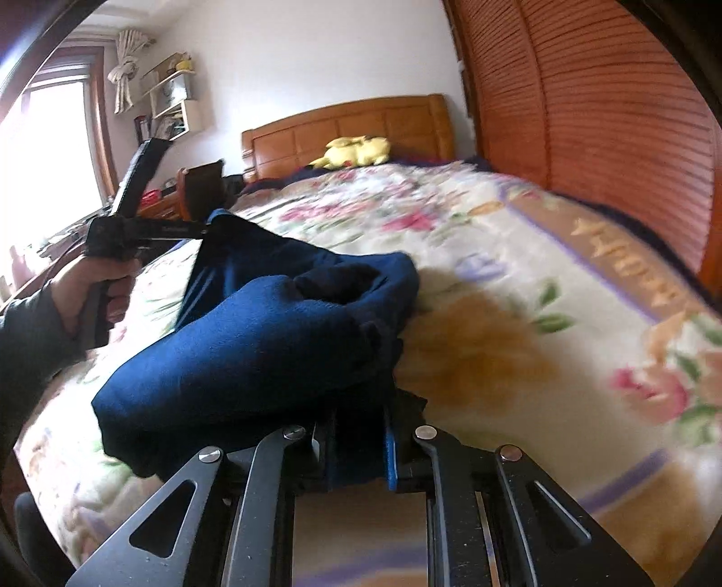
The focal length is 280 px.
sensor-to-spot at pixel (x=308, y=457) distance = 7 centimeters.
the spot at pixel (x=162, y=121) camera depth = 138 centimeters.
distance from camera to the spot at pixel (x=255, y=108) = 154 centimeters.
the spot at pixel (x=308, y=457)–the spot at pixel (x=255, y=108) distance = 222 centimeters.
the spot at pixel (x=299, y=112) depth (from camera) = 156 centimeters.
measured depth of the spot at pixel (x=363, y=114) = 151 centimeters.
